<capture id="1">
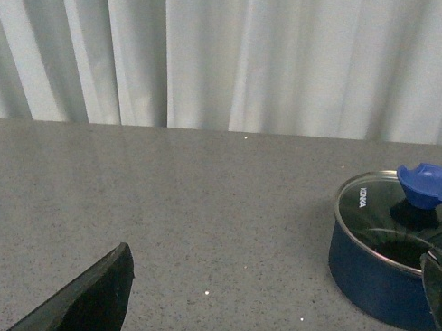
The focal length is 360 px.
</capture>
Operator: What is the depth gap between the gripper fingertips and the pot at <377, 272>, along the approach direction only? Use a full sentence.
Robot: For the fingertips to be even with the pot at <377, 272>, the arm must advance 16.8 centimeters.
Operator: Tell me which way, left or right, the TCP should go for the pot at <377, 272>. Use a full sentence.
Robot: With the gripper as reference, the pot at <377, 272> sits to the right.
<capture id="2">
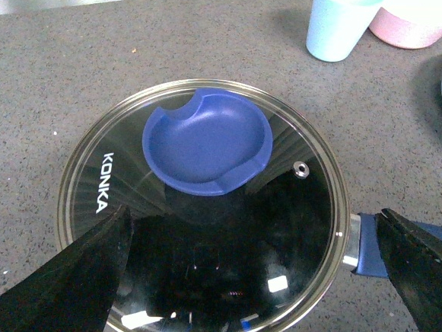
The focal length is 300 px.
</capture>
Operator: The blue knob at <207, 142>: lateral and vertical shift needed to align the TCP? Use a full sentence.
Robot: Getting the TCP in line with the blue knob at <207, 142> takes 1.6 centimeters left and 0.0 centimeters up.
